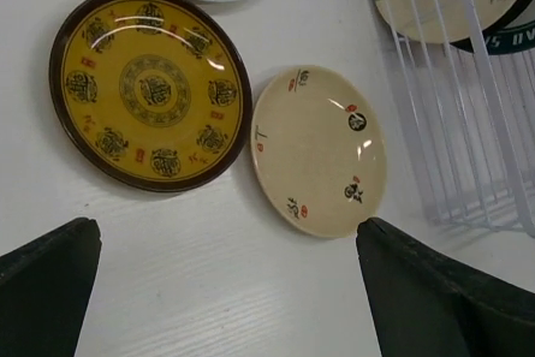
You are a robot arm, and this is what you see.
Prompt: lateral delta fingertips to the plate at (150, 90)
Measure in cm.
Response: Left by 6 cm

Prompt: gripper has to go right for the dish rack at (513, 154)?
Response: Yes

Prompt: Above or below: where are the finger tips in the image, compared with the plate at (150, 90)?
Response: Below

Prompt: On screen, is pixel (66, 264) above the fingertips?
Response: No

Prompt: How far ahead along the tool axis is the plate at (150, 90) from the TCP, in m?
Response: 0.18 m

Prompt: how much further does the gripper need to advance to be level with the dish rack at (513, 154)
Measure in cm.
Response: 17 cm

